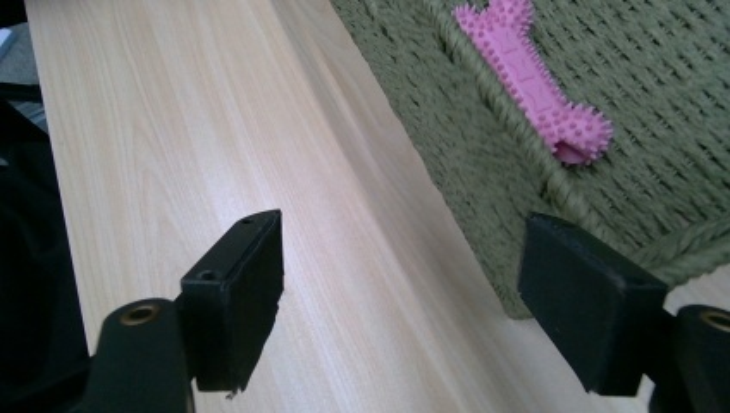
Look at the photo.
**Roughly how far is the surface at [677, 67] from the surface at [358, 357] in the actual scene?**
9.8 inches

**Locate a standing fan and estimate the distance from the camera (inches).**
no standing fan in view

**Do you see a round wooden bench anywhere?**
nope

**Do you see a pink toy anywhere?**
yep

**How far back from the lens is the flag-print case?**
can't see any flag-print case

